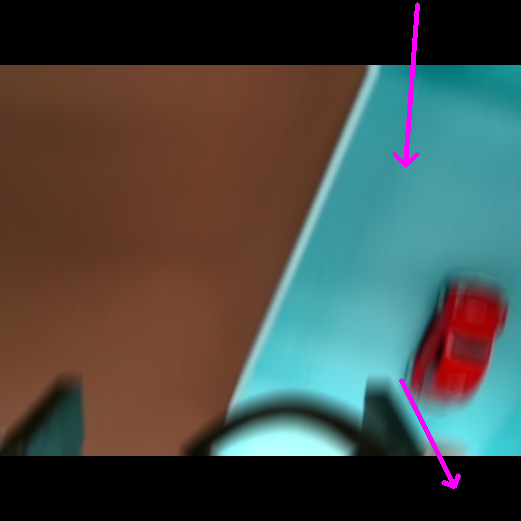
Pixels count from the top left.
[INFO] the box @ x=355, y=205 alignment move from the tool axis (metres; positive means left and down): (-0.081, -0.048)
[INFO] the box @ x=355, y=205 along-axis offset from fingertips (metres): 0.184
